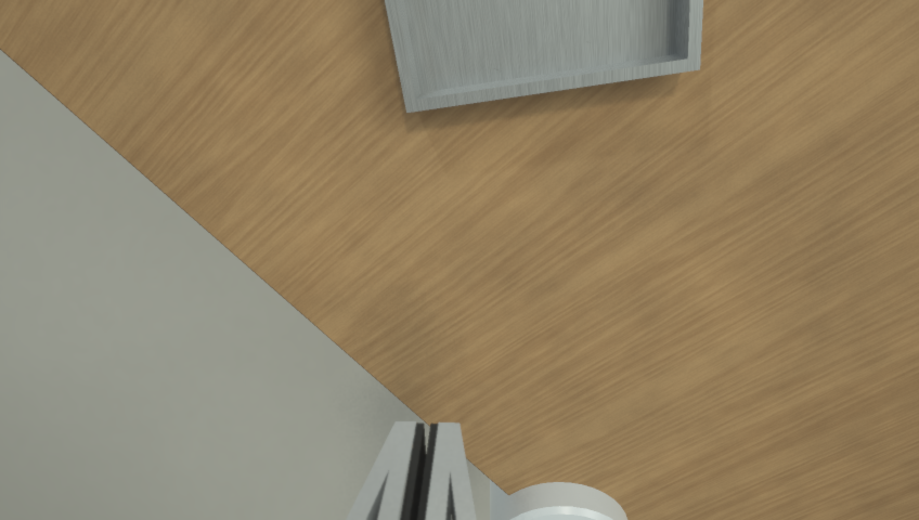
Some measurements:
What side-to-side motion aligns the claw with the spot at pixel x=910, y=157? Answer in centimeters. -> 18.8 centimeters right
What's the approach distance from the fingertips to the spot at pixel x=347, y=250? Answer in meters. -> 0.164 meters
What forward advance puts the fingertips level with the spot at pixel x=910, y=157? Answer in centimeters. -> 16.2 centimeters
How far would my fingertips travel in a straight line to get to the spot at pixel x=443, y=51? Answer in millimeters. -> 167 millimeters
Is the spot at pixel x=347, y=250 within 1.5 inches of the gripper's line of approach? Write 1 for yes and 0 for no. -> 0
